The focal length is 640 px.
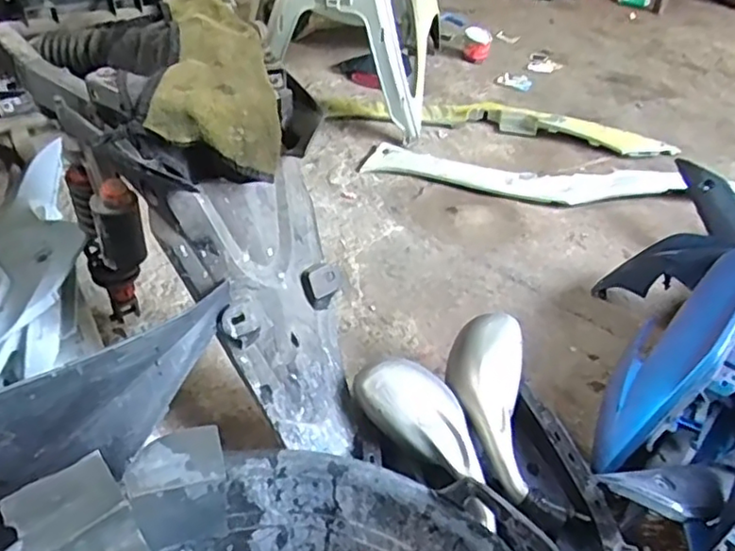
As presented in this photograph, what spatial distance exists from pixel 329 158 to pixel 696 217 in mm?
716

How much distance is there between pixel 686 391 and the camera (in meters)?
0.74

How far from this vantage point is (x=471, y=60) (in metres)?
1.69

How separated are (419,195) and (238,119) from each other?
0.69 meters

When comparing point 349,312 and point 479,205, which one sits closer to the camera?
point 349,312

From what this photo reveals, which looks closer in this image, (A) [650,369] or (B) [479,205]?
(A) [650,369]

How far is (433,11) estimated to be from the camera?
4.380ft

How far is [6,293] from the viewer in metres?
0.82

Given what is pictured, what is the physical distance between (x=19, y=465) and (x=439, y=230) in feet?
2.54

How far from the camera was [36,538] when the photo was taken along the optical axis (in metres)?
0.48

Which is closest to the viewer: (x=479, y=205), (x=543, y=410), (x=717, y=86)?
(x=543, y=410)

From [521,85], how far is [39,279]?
3.995 ft

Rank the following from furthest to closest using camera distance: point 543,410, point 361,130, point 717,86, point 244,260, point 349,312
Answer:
point 717,86, point 361,130, point 349,312, point 543,410, point 244,260

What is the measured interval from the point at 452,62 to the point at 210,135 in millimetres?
1220

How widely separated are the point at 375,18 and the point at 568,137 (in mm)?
501

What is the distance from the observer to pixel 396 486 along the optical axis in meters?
0.53

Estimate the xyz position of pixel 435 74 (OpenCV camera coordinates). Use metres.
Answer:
(0.177, -0.522, 1.651)

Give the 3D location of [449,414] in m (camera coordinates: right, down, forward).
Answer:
(0.097, 0.164, 0.749)

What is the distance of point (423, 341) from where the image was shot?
975 millimetres

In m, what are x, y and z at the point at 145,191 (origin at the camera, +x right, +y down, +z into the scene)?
(-0.226, -0.086, 0.668)

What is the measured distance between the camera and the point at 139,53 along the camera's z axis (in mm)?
709

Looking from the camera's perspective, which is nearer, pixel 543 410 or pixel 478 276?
pixel 543 410

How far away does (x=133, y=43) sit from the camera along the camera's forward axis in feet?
2.34
